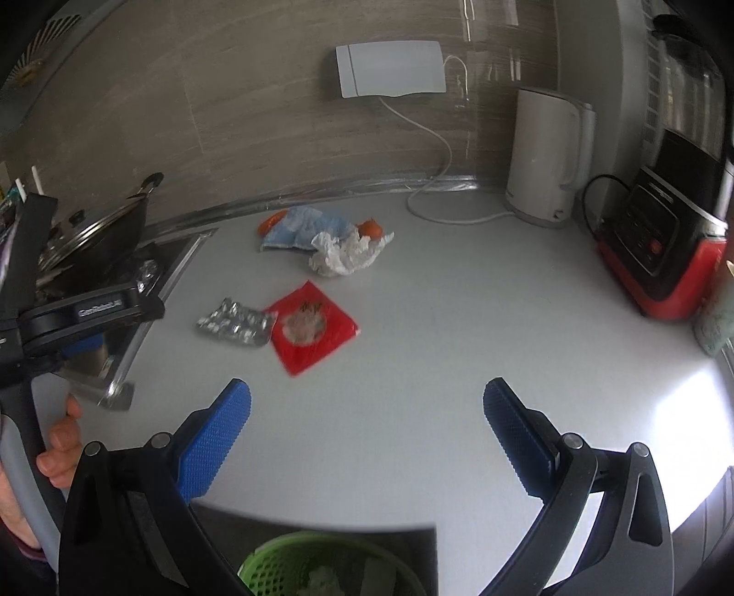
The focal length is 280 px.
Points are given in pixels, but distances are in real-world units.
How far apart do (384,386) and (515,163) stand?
0.459 m

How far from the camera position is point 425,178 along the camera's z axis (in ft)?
1.827

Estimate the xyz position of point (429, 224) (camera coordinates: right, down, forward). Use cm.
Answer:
(11.0, -13.6, 46.9)

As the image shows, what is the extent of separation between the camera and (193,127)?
445 millimetres

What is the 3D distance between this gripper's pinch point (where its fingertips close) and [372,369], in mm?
158

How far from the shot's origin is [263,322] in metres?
0.333

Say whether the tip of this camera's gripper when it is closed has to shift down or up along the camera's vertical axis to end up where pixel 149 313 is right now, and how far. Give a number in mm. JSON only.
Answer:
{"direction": "up", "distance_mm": 29}

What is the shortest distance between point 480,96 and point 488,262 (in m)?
0.355

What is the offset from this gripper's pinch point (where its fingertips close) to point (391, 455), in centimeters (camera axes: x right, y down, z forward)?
(2.1, 9.5, 9.0)

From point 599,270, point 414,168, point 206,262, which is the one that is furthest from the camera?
point 414,168

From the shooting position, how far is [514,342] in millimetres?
282

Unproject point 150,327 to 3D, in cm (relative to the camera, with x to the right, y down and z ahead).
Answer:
(-35.7, 4.0, 36.8)

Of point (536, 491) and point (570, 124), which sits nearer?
point (536, 491)

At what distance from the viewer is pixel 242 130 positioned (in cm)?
47.1

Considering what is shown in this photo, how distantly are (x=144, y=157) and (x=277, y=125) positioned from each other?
0.373 m

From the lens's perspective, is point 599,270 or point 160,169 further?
point 160,169

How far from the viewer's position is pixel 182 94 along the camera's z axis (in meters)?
0.381

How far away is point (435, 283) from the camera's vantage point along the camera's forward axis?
36.2cm

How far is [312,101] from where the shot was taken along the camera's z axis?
0.439 m

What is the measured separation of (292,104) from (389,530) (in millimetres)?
651

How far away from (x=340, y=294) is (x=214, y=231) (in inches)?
15.61

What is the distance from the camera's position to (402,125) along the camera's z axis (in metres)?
0.477

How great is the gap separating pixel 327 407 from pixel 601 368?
310 millimetres

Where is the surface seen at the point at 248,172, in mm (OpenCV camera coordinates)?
(-262, -291, 544)

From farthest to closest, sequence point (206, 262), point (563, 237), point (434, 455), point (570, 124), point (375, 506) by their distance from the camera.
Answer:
point (206, 262) > point (563, 237) > point (570, 124) > point (434, 455) > point (375, 506)

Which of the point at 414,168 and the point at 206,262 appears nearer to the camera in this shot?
the point at 206,262

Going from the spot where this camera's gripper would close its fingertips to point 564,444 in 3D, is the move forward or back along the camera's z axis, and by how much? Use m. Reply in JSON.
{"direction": "back", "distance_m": 0.071}
